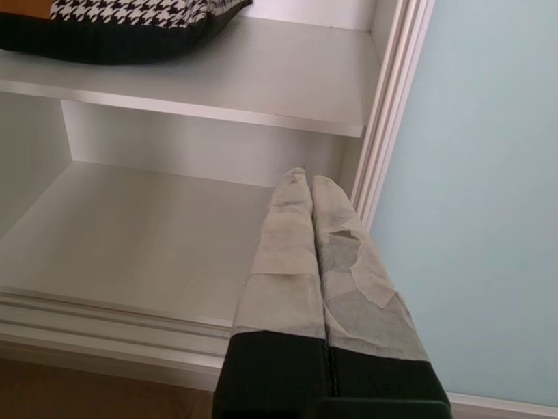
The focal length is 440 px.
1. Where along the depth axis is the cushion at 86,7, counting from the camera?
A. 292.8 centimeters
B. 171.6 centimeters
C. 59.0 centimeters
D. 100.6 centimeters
C. 59.0 centimeters
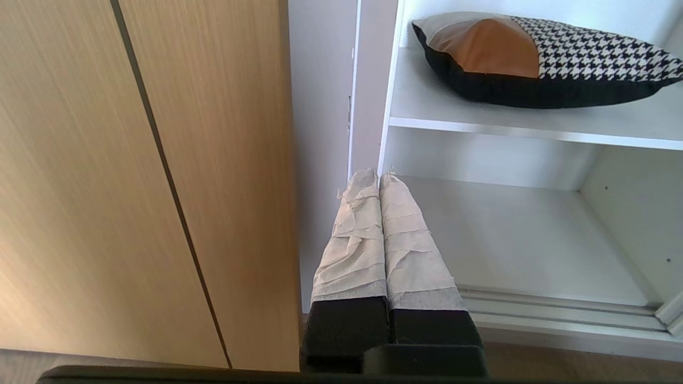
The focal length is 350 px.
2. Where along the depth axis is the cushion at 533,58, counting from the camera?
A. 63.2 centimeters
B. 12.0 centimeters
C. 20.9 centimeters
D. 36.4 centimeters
A. 63.2 centimeters
